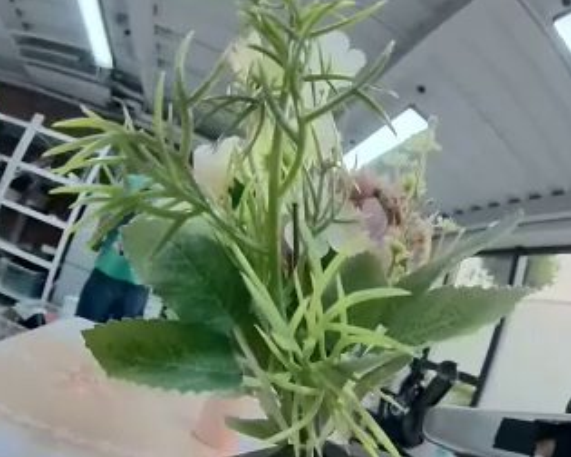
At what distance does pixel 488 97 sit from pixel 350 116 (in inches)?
46.93

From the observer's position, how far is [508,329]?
216.8 cm

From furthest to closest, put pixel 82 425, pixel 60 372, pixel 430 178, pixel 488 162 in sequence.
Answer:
pixel 430 178
pixel 488 162
pixel 60 372
pixel 82 425

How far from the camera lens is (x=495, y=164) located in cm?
217.1

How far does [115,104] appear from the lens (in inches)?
126.73

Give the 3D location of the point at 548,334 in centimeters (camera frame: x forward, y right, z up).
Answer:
(177.5, 244.4, -79.8)

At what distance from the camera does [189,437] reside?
0.29m

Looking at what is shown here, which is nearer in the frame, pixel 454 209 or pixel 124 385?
pixel 124 385

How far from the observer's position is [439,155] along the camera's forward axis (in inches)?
97.31

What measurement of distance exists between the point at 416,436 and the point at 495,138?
2570mm

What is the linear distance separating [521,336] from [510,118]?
6.510ft

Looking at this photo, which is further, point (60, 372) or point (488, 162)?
point (488, 162)

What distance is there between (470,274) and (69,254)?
14.753 ft

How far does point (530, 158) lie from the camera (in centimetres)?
189.3

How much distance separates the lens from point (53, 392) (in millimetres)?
261

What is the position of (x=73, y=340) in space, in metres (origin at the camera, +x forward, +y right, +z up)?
(0.475, -0.461, -0.206)

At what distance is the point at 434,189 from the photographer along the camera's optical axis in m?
2.95

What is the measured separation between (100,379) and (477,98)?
2516mm

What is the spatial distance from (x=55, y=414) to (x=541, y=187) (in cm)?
326.0

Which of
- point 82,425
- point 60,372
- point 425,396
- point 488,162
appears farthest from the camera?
point 488,162

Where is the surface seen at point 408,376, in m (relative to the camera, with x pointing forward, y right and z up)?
(2.018, 1.101, -1.253)

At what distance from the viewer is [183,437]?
285 mm

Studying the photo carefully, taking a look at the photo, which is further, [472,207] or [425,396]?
[472,207]
